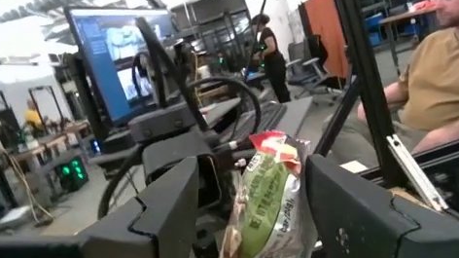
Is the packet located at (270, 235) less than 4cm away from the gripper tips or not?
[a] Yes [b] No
a
